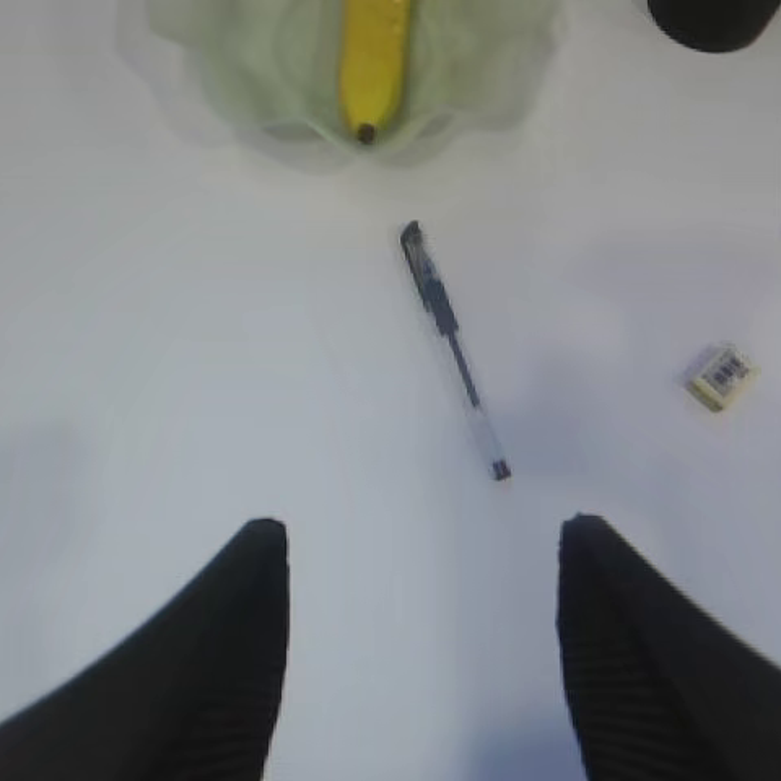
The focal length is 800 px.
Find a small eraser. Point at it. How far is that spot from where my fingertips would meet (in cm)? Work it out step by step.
Where the fingertips would meet: pixel (426, 574), depth ≈ 12.0 cm
Small eraser: pixel (719, 375), depth ≈ 42.3 cm
Ahead = object depth − fingertip depth = 42.3 − 12.0 = 30.3 cm
Right of the fingertips ≈ 16.0 cm
Down from the fingertips ≈ -2.6 cm
Straight-line distance = √(ahead² + right² + down²) = √(30.3² + 16.0² + (-2.6)²) = 34.4 cm
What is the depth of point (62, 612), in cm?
37.3
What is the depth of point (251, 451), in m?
0.403
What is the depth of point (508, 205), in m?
0.459
